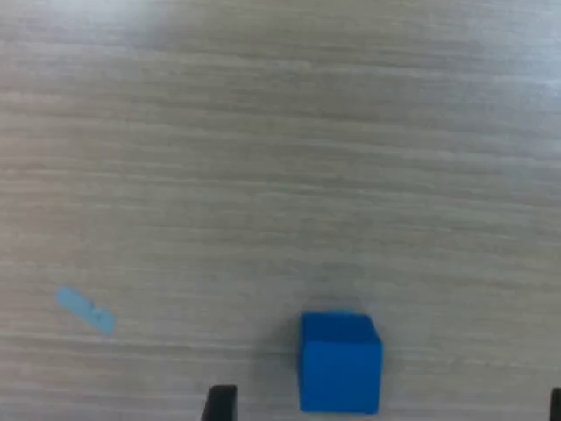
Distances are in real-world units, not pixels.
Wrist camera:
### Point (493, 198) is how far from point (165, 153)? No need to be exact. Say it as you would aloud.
One hundred sixteen millimetres

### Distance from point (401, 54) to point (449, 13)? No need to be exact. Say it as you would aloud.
Twenty millimetres

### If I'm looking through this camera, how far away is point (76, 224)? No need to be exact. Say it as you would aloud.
One hundred eighty-nine millimetres

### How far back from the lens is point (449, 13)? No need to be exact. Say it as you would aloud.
One hundred seventy-seven millimetres

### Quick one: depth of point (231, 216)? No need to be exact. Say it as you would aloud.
One hundred eighty-nine millimetres

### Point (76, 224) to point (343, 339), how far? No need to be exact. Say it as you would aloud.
One hundred millimetres

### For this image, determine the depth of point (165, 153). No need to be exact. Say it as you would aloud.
One hundred eighty-five millimetres

